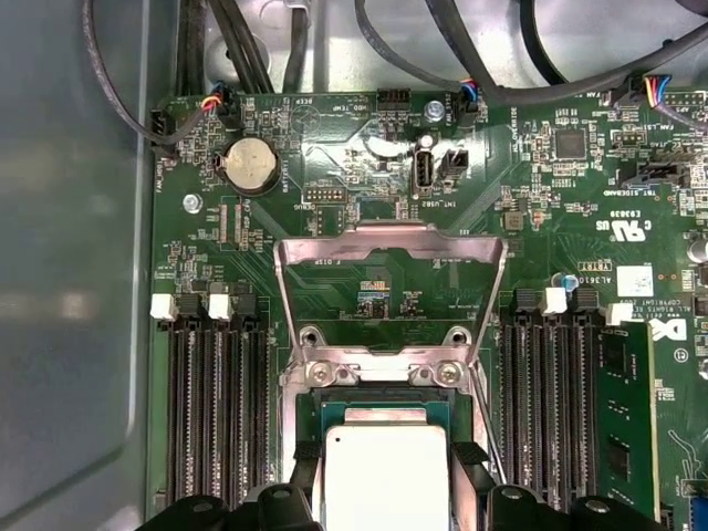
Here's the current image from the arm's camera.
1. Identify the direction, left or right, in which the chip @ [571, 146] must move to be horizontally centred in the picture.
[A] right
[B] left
B
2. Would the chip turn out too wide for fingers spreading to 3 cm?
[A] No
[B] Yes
A
